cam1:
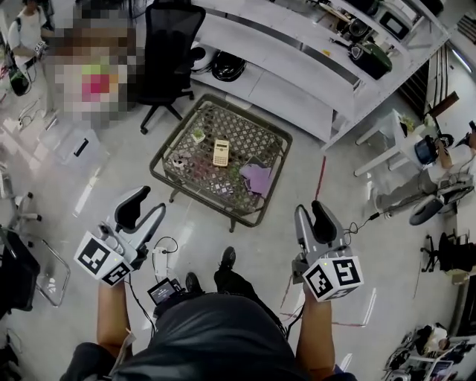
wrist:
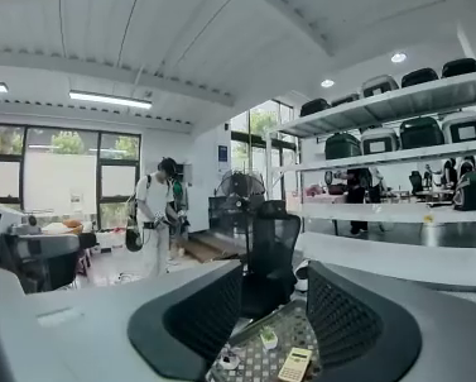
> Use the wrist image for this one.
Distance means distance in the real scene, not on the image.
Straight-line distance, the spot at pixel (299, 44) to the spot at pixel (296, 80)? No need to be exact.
about 0.5 meters
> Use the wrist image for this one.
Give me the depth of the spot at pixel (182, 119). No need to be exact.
about 4.5 meters
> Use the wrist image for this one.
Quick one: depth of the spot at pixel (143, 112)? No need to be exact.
about 3.9 meters
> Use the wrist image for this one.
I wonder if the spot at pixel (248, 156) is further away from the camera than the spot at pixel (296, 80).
yes
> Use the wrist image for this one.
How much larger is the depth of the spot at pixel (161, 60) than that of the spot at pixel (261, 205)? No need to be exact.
about 0.3 meters
